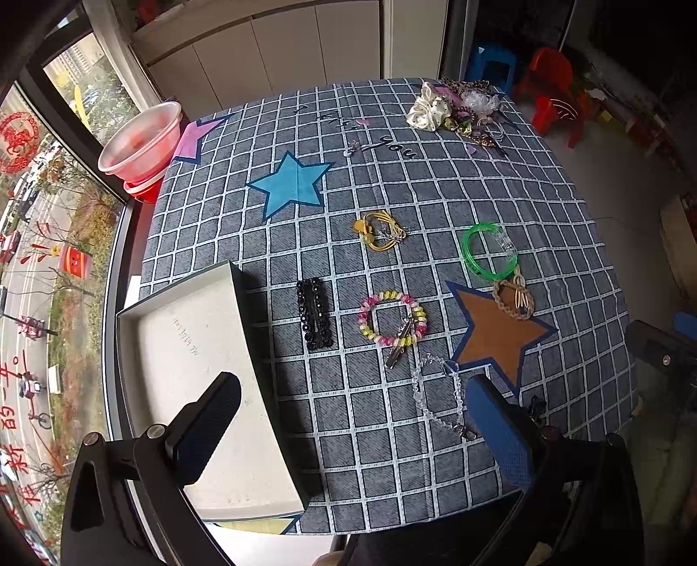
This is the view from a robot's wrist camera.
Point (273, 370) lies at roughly 11.3 inches from the camera.
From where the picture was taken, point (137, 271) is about 35.7 inches away.
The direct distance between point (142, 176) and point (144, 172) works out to 0.9 inches.
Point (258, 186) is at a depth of 14.5 inches.
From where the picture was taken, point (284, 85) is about 41.9 inches away.
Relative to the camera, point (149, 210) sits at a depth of 39.8 inches.
